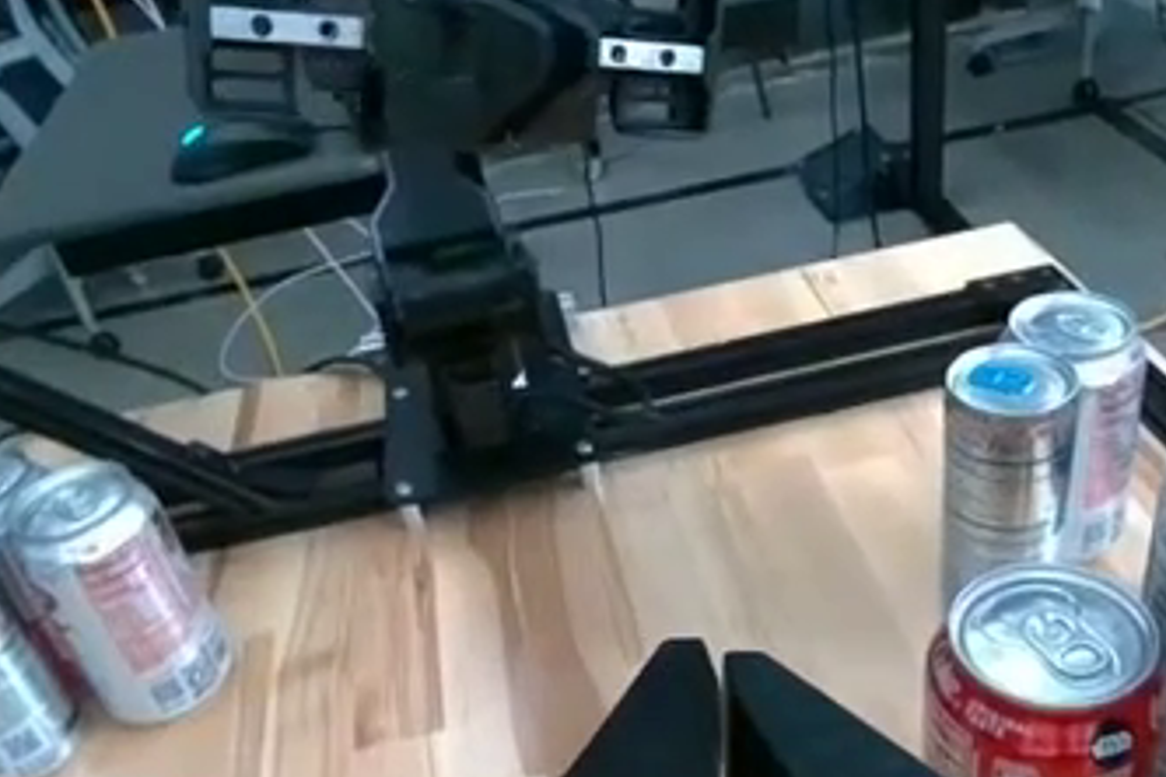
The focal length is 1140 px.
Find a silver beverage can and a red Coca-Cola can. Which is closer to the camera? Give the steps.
Silver beverage can: pixel (1013, 386), depth ≈ 45.7 cm
Red Coca-Cola can: pixel (1045, 708), depth ≈ 28.4 cm
Depths: 28.4 < 45.7
Closer to the camera: red Coca-Cola can
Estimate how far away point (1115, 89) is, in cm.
319.8
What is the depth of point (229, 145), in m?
0.978
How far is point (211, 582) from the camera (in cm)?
64.3
